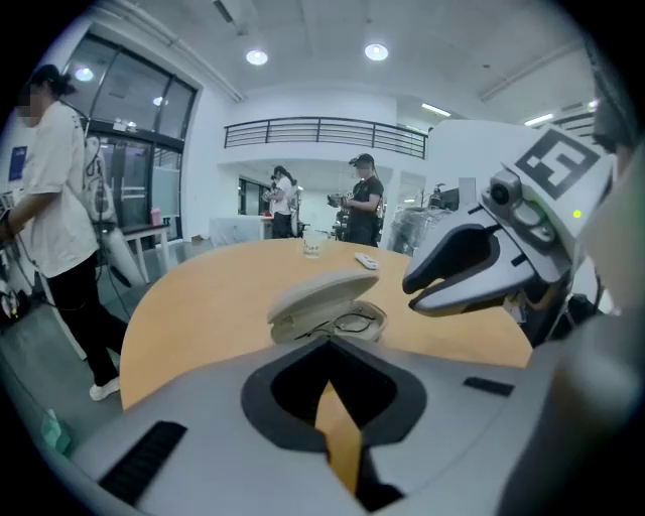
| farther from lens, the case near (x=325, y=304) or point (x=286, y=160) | Point (x=286, y=160) |
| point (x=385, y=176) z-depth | 3.68 m |
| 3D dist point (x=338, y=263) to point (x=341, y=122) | 4.32 m |
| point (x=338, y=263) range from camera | 0.51 m |
